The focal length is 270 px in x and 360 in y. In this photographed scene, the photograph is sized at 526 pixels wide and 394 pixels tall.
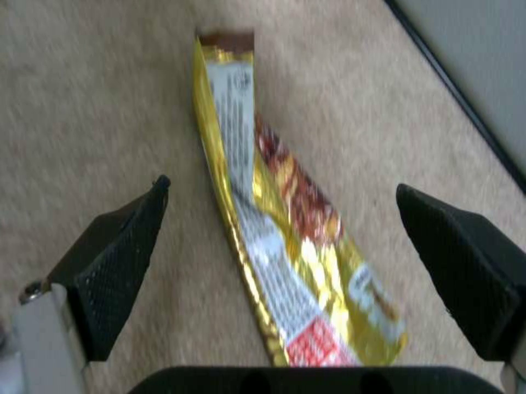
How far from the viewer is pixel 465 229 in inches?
3.34

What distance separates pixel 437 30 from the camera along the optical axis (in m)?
0.42

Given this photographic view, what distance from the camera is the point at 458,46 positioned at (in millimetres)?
403

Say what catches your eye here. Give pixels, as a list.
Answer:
- yellow wrapper [285,219]

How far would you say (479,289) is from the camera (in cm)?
7.7

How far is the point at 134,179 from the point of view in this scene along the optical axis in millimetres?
179

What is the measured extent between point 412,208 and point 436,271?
0.072ft

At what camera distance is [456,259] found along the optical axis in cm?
8.6

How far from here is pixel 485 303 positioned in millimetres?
75

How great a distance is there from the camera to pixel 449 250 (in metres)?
0.09

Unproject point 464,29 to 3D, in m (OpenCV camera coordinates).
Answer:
(0.298, -0.187, 0.392)

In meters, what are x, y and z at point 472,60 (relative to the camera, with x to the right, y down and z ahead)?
(0.312, -0.152, 0.393)
